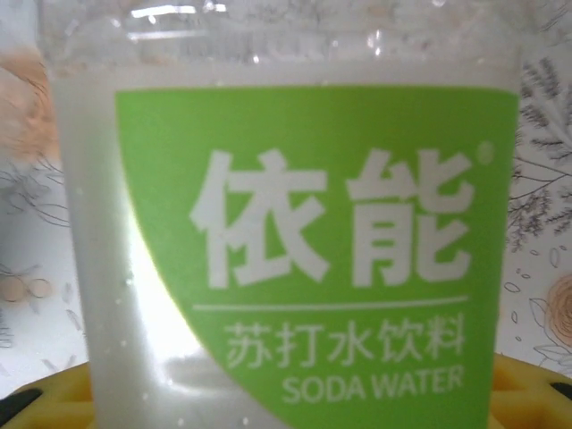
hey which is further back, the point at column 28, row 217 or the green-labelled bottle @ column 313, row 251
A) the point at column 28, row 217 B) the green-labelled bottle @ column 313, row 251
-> A
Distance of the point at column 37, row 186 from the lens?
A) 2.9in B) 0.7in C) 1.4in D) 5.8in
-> D
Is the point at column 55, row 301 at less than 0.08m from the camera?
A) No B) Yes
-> A
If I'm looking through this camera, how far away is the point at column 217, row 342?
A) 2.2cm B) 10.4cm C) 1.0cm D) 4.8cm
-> D
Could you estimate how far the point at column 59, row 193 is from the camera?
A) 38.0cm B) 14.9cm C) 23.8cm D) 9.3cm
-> B
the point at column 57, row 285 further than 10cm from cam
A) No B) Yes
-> B
